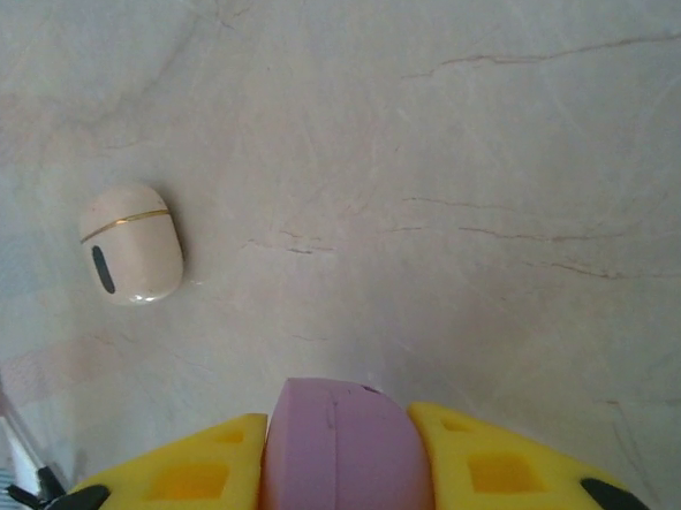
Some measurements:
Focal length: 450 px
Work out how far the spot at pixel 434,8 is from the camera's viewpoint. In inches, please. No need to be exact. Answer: 3 inches.
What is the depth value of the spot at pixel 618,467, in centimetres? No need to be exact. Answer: 8 centimetres.
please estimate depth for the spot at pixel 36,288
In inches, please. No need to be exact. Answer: 13 inches.
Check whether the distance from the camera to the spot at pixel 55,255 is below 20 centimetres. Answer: Nope.
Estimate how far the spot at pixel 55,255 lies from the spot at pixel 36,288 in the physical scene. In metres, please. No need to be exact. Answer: 0.07 metres.
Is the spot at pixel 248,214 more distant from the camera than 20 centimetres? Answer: Nope.
